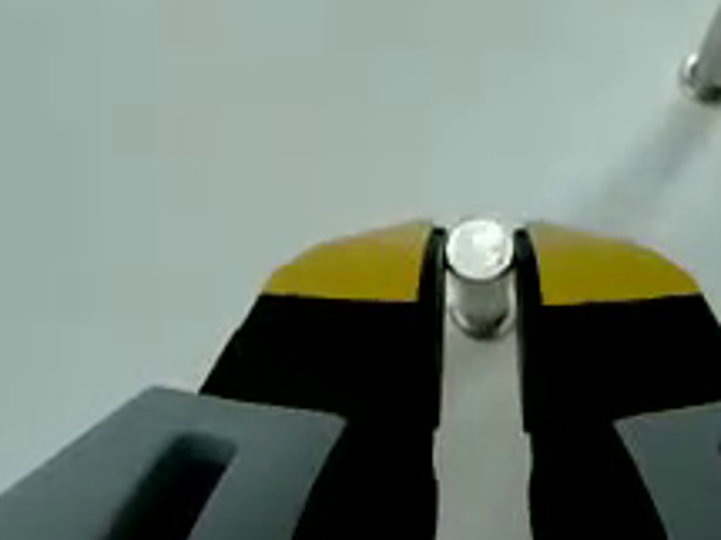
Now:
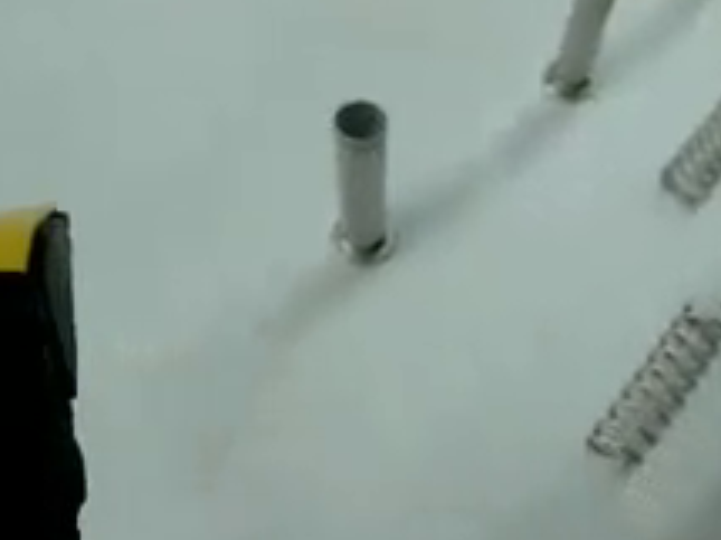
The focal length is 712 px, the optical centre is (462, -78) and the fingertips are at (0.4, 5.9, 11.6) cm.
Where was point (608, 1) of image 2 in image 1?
out of view
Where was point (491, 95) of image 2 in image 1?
[619, 93]
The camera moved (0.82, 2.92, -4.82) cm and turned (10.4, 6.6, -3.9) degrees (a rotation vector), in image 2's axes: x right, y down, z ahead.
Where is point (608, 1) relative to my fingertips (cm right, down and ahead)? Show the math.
Same point in image 1: out of view, so can't triangulate
Depth: about 20.5 cm
Right of the camera = (x - centre x) * depth / focal length = (608 - 462) * 20.5 / 712 = 4.2 cm
Down from the camera = (y - centre y) * depth / focal length = (1 - (-78)) * 20.5 / 712 = 2.3 cm
From the fingertips = (right, down, depth) - fingertips = (4.2, 2.3, 20.5) - (0.4, 5.9, 11.6) = (3.8, -3.6, 8.9) cm
Would the fingertips close on that exact spot? no
